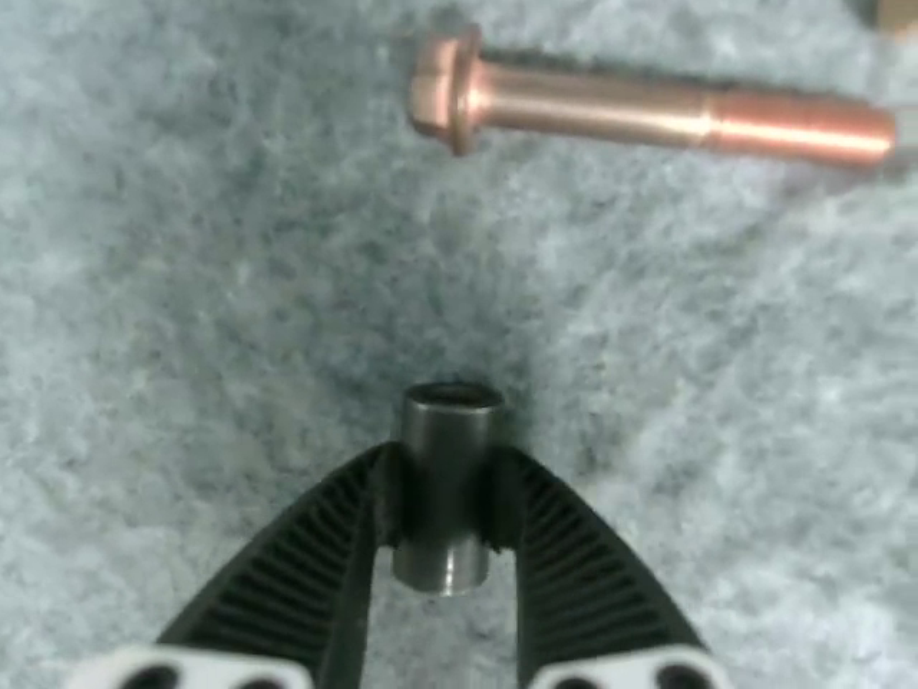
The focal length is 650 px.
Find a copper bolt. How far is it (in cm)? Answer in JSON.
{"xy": [644, 112], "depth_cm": 9.9}
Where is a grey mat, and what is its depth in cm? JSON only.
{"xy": [174, 289], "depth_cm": 12.6}
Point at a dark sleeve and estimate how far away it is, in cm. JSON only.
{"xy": [448, 497], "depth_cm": 11.2}
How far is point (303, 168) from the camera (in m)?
0.12
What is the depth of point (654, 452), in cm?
11.5
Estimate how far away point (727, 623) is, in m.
0.12
